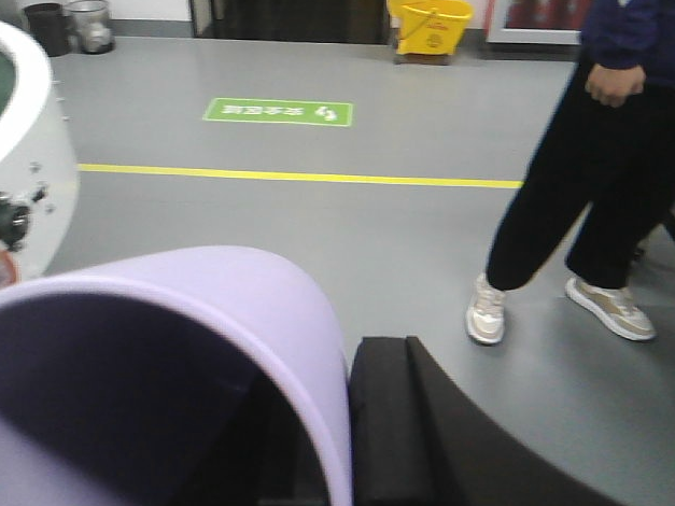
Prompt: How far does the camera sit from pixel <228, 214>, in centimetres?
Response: It's roughly 207.6 centimetres from the lens.

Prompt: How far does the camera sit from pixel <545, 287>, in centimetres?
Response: It's roughly 178.7 centimetres from the lens.

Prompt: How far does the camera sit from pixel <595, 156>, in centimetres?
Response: It's roughly 121.2 centimetres from the lens.

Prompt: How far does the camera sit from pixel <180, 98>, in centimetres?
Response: It's roughly 288.7 centimetres from the lens.

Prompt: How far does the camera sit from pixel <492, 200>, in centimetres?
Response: It's roughly 217.4 centimetres from the lens.

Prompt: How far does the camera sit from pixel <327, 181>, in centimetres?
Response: It's roughly 226.7 centimetres from the lens.

